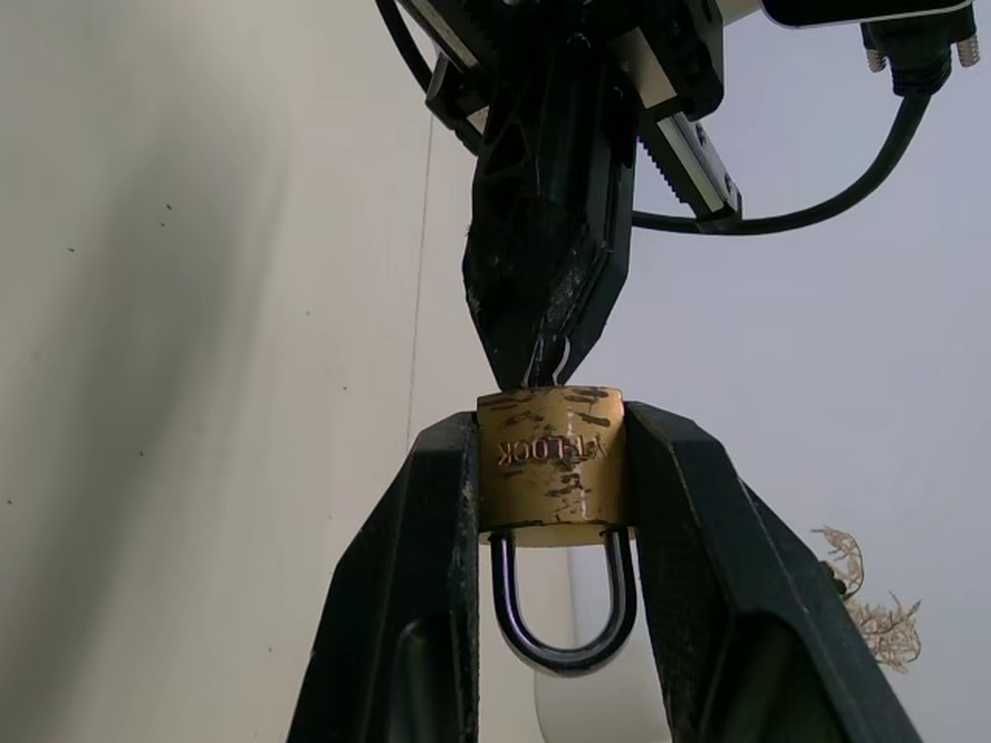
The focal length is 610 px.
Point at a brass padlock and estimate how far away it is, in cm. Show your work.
Pixel: (552, 440)
Edges: (551, 389), (555, 545)
Size in the image = sqrt((555 - 551)^2 + (545 - 389)^2) = 156 px
Physical size ≈ 2.4 cm
Distance = focal length * physical size / size in the image = 610 * 2.4 / 156 = 9.4 cm
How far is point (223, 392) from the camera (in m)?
0.22
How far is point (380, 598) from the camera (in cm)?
6.2
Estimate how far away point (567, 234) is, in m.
0.11
